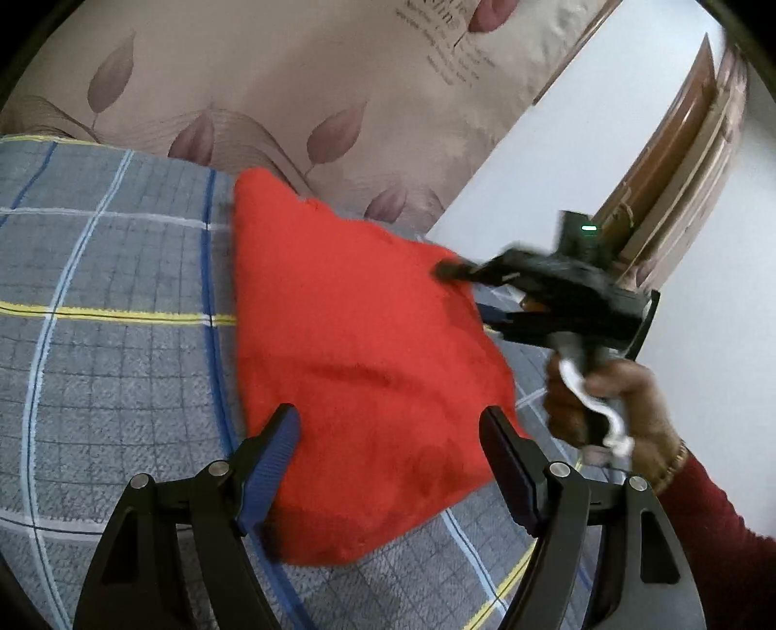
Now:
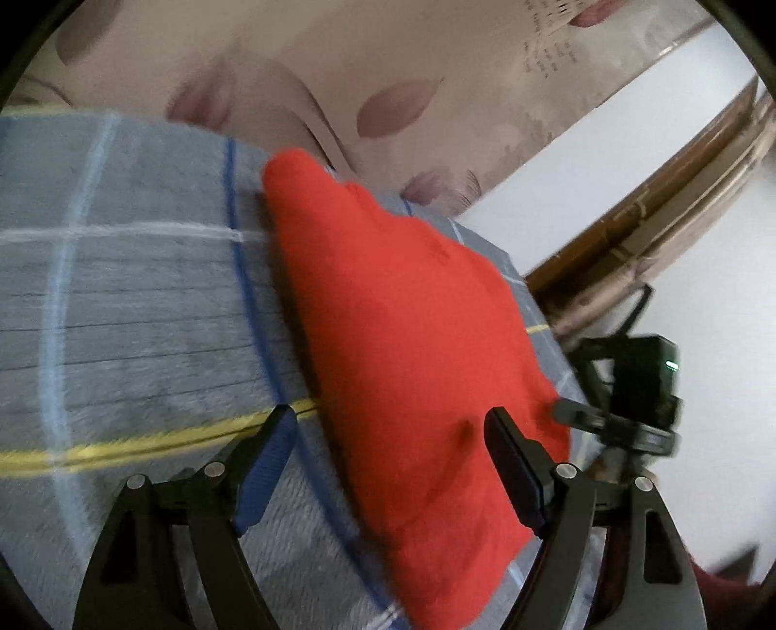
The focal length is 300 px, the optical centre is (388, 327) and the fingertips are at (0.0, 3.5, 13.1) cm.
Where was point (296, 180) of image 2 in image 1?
[256, 188]
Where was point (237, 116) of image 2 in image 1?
[217, 155]
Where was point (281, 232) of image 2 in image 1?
[240, 226]
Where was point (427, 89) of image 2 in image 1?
[358, 114]
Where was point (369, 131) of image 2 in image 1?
[319, 157]
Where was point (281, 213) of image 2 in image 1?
[242, 213]
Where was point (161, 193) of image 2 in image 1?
[160, 200]
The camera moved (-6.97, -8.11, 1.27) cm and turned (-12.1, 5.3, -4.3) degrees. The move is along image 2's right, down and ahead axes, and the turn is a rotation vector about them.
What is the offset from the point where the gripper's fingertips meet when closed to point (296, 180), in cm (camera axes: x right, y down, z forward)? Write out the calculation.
In image 1: (256, 188)
Lens distortion: too large to triangulate
Estimated depth ≈ 15.0 cm
Right of the camera ≈ -5.2 cm
Down from the camera ≈ -8.4 cm
From the fingertips = (right, down, depth) - fingertips = (-5.2, -8.4, 15.0) - (0.0, 3.5, 13.1) = (-5.2, -11.9, 1.9) cm
Between the fingers? no
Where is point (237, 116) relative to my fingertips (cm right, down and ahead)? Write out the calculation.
In image 1: (217, 155)
Lens distortion: too large to triangulate
Estimated depth ≈ 17.0 cm
Right of the camera ≈ -12.0 cm
Down from the camera ≈ -16.7 cm
From the fingertips = (right, down, depth) - fingertips = (-12.0, -16.7, 17.0) - (0.0, 3.5, 13.1) = (-12.0, -20.2, 3.9) cm
Between the fingers? no
